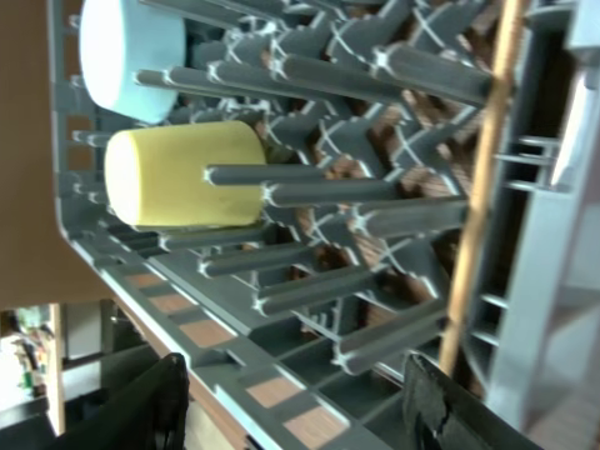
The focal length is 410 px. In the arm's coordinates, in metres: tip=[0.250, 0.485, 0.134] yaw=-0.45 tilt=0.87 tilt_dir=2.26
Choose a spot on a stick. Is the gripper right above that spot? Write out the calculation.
Stick: at (511, 24)
Where the gripper would land: (513, 280)
Error right in the picture ≈ 0.005 m
Error up in the picture ≈ 0.104 m
Picture right, in the arm's axes = (cos(yaw), sin(yaw)) = (cos(-0.45), sin(-0.45)) = (0.900, -0.435)
Picture up, in the arm's axes = (-sin(yaw), cos(yaw)) = (0.435, 0.900)
Move = error right × picture right + error up × picture up = 0.005 × (0.900, -0.435) + 0.104 × (0.435, 0.900) = (0.050, 0.091) m
New position = tip + move = (0.250, 0.485) + (0.050, 0.091) = (0.300, 0.576) m
Length of the move = √(0.050² + 0.091²) = 0.104 m
Lined up (within 0.02 m)? 0.104 ≥ 0.02, so no
